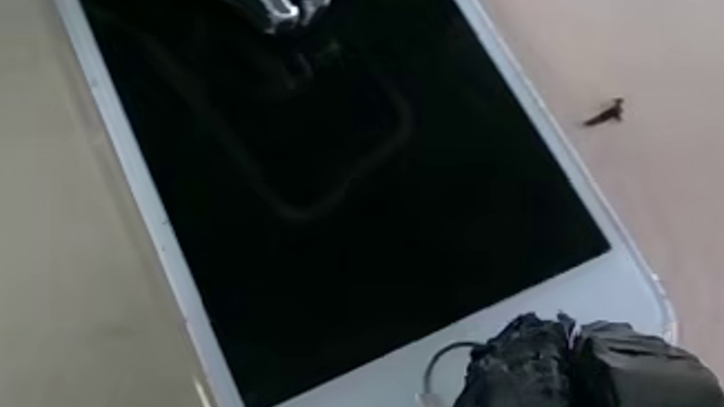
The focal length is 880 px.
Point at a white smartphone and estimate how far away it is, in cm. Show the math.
Pixel: (360, 192)
Edges: (137, 211), (487, 23)
Size in the image = sqrt((487 - 137)^2 + (211 - 23)^2) = 397 px
True size: about 5.9 cm
Depth = focal length * true size / size in the image = 880 * 5.9 / 397 = 13.1 cm
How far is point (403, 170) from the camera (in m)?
0.124
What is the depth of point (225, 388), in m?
0.111
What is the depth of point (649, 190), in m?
0.128
